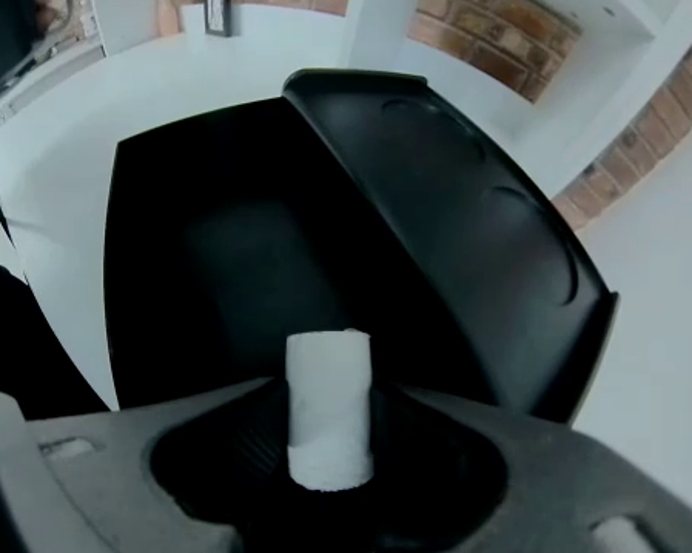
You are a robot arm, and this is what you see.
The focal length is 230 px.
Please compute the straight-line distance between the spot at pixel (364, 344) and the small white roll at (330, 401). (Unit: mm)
28 millimeters
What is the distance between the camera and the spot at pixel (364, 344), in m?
0.100 meters
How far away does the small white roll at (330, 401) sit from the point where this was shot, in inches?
3.4 inches
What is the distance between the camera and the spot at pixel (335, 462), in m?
0.083 meters
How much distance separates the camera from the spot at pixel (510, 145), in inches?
13.6 inches
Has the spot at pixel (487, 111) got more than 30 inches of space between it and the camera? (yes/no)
No
